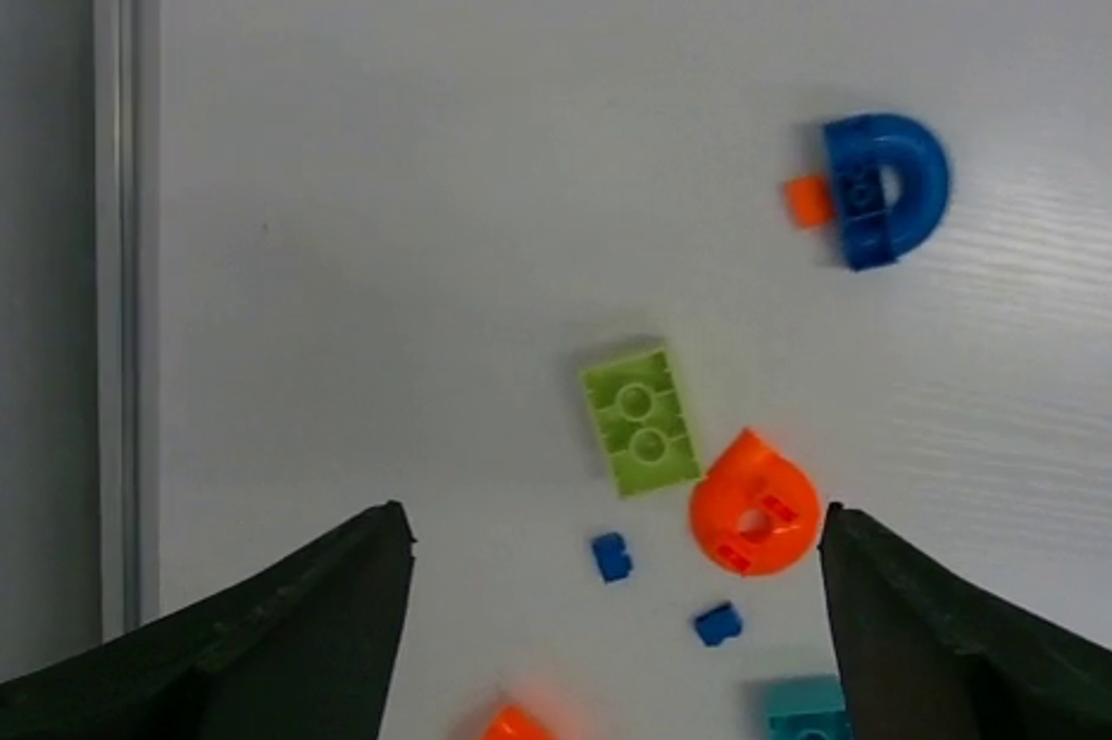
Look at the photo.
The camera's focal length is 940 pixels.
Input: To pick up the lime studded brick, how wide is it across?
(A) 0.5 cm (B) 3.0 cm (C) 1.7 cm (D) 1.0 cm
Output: (B) 3.0 cm
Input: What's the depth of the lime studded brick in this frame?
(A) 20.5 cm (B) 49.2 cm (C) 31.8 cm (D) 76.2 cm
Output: (C) 31.8 cm
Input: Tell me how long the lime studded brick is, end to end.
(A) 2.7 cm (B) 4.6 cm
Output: (B) 4.6 cm
